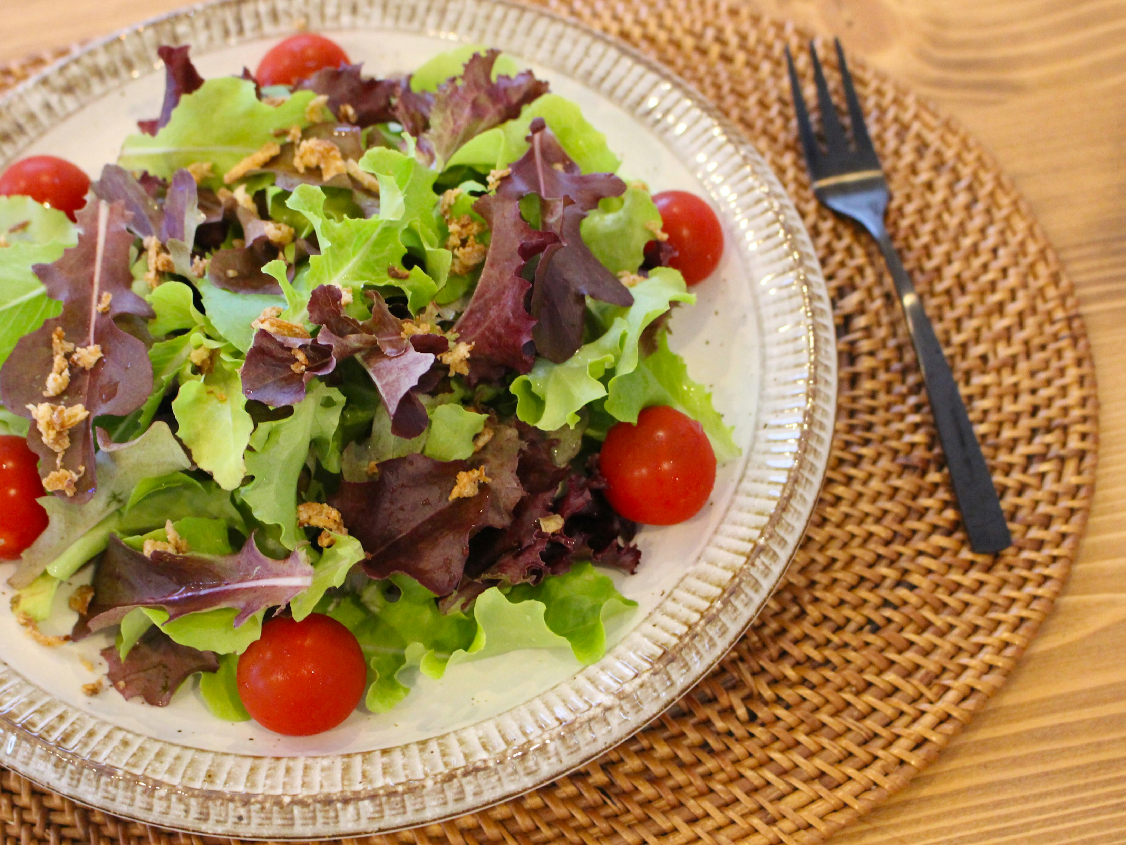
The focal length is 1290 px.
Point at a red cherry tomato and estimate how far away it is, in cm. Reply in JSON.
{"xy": [302, 675], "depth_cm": 26.9}
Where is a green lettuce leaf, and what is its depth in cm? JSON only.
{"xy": [213, 128], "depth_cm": 32.0}
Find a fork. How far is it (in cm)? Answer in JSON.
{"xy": [865, 208], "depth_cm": 35.2}
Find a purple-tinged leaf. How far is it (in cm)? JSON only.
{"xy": [85, 328], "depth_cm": 29.4}
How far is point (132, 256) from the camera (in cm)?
30.5
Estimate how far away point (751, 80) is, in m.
0.381
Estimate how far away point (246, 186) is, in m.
0.317
